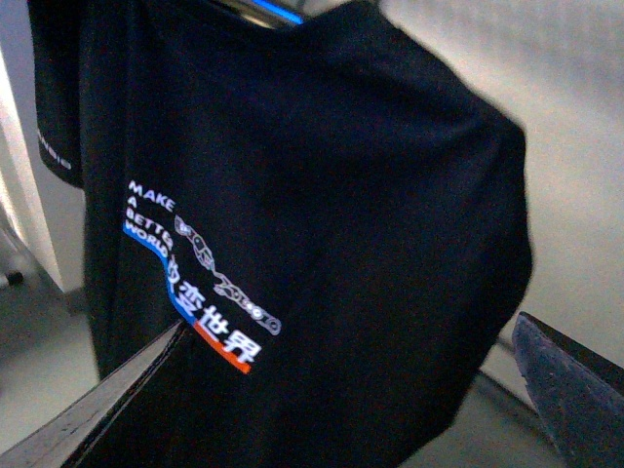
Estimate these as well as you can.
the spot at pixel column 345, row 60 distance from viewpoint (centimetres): 16.9
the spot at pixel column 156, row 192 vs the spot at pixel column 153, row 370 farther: spot at pixel column 156, row 192
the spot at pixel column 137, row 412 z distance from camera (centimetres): 7.4
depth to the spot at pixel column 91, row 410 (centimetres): 6.7
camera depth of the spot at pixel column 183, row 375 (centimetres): 9.4
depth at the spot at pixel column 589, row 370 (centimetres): 7.7
